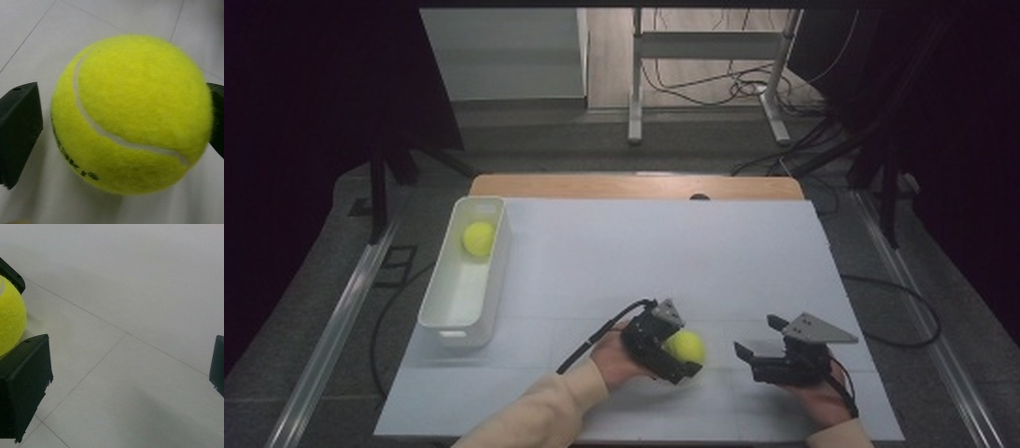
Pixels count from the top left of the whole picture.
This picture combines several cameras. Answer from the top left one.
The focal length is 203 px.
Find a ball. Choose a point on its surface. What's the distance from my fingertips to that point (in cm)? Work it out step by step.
Where the fingertips would meet: pixel (116, 103), depth ≈ 10.8 cm
Ball: pixel (131, 114), depth ≈ 5.9 cm
Ahead = object depth − fingertip depth = 5.9 − 10.8 = -4.9 cm
Right of the fingertips ≈ 0.2 cm
Down from the fingertips ≈ 0.5 cm
Distance = √(ahead² + right² + down²) = √((-4.9)² + 0.2² + 0.5²) = 4.9 cm
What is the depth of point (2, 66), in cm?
12.1
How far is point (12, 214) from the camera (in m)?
0.10
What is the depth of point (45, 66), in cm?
12.8
